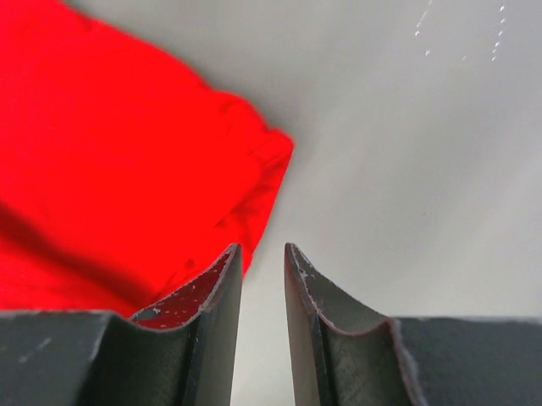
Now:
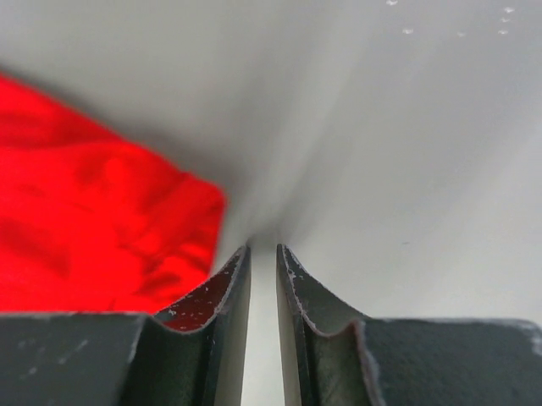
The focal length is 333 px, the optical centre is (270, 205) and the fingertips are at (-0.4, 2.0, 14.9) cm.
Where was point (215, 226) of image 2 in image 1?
[279, 181]
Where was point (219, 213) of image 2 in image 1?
[285, 167]
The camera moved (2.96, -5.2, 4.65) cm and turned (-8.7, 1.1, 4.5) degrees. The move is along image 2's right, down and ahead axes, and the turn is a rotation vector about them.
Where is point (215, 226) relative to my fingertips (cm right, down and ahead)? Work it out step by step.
In image 1: (279, 181)
Lens distortion: small
Corrected for the turn = (279, 181) rotated by (8.7, -1.1, -4.5) degrees = (269, 129)
Shift in y = 129 - 226 = -97 px
Pixels from centre = 129 - 205 = -76 px
Depth = (focal length · move down - pixels from centre · move ahead) / shift = (333 · (-5.2) - (-76) · 4.65) / (-97) = (-1731.6 - (-353.4)) / (-97) = -1378.2 / (-97) = 14.2 cm
Right of the camera = (x - centre x) · depth / focal length = (215 - 270) · 14.2 / 333 = -2.3 cm
Down from the camera = (y - centre y) · depth / focal length = (226 - 205) · 14.2 / 333 = 0.9 cm
From the fingertips = (right, down, depth) - fingertips = (-2.3, 0.9, 14.2) - (-0.4, 2.0, 14.9) = (-1.9, -1.1, -0.7) cm
Would closing now pinch that exact spot? maybe
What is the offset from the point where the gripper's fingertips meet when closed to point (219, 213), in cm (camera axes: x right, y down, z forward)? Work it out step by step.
In image 1: (285, 167)
Lens distortion: small
Corrected for the turn = (285, 167) rotated by (8.7, -1.1, -4.5) degrees = (274, 114)
Shift in y = 114 - 213 = -99 px
Pixels from centre = 114 - 205 = -91 px
Depth = (focal length · move down - pixels from centre · move ahead) / shift = (333 · (-5.2) - (-91) · 4.65) / (-99) = (-1731.6 - (-423.15)) / (-99) = -1308.45 / (-99) = 13.2 cm
Right of the camera = (x - centre x) · depth / focal length = (219 - 270) · 13.2 / 333 = -2.0 cm
Down from the camera = (y - centre y) · depth / focal length = (213 - 205) · 13.2 / 333 = 0.3 cm
From the fingertips = (right, down, depth) - fingertips = (-2.0, 0.3, 13.2) - (-0.4, 2.0, 14.9) = (-1.6, -1.7, -1.7) cm
Would closing now pinch that exact spot? no
